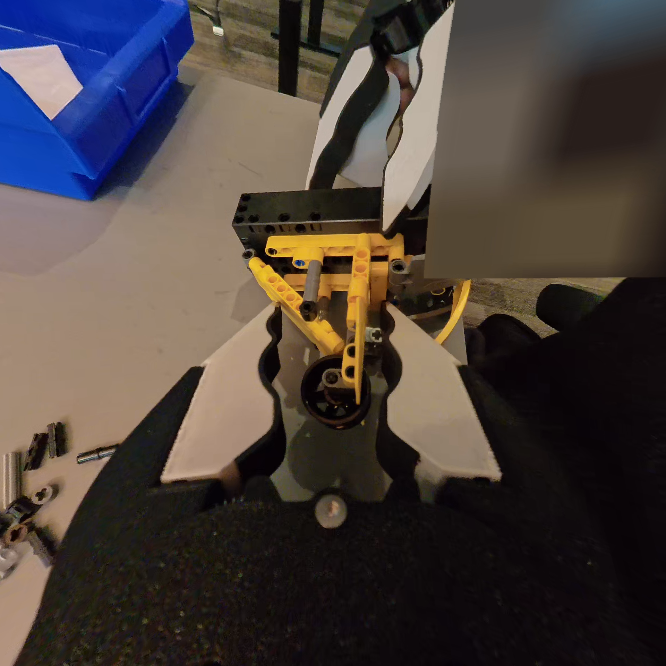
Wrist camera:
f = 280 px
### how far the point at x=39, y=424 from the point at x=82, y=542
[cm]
12.9 cm.

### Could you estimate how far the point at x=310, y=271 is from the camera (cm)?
13.7 cm.

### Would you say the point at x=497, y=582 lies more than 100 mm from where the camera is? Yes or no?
No.

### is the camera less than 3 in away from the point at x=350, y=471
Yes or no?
No.

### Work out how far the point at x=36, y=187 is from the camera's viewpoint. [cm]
18.7 cm.

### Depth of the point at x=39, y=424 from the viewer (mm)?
136 mm.

